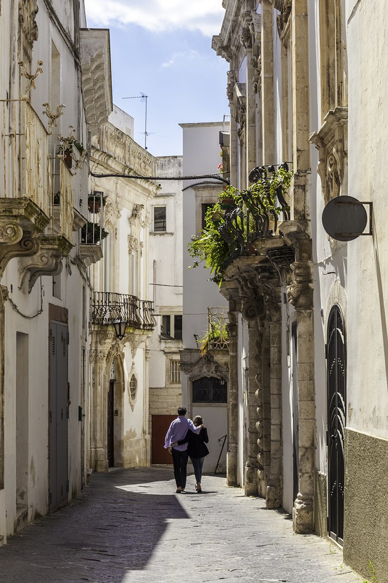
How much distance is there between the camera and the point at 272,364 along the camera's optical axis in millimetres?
15752

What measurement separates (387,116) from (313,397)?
5.35 metres

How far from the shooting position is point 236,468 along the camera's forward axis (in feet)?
74.8

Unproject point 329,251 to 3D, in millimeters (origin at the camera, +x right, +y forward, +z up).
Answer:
(1452, 11102, 434)

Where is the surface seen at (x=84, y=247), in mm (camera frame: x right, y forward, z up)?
(-2140, 20180, 852)

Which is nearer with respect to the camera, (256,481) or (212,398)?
(256,481)

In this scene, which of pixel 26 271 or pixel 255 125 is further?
pixel 255 125

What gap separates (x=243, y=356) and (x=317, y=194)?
9849mm

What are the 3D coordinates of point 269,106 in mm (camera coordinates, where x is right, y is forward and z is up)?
(1225, 16843, 3015)

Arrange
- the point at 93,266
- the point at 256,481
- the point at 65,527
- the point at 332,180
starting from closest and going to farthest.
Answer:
the point at 332,180 < the point at 65,527 < the point at 256,481 < the point at 93,266

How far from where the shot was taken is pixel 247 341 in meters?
20.1

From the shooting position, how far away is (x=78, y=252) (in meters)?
20.0

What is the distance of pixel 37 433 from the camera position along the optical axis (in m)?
14.2

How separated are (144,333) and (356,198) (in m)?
28.8

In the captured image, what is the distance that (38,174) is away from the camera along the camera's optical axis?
11.2 metres

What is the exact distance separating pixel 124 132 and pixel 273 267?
913 inches

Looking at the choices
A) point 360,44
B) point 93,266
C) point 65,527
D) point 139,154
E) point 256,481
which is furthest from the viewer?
point 139,154

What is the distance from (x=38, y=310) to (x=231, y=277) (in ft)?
13.6

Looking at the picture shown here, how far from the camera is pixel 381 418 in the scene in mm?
7666

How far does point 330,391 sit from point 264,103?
729cm

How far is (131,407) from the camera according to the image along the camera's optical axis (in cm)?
3654

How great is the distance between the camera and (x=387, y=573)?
7.24 metres

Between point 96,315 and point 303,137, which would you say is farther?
point 96,315
